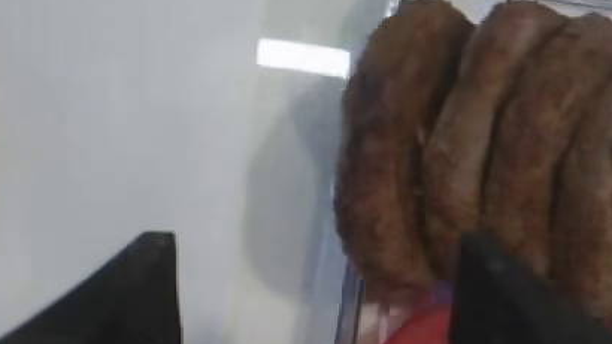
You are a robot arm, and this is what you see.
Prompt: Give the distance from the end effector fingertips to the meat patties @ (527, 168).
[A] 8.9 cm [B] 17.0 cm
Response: [A] 8.9 cm

